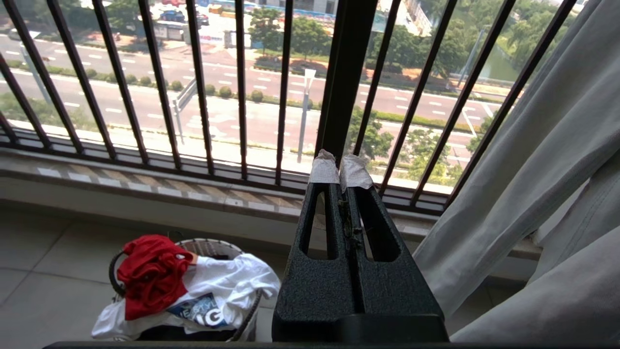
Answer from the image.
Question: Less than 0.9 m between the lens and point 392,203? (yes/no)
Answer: no

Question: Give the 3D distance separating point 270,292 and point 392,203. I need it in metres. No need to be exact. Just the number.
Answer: 0.7

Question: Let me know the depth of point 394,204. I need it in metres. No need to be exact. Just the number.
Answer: 1.2

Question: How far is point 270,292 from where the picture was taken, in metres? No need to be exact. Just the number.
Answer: 0.7

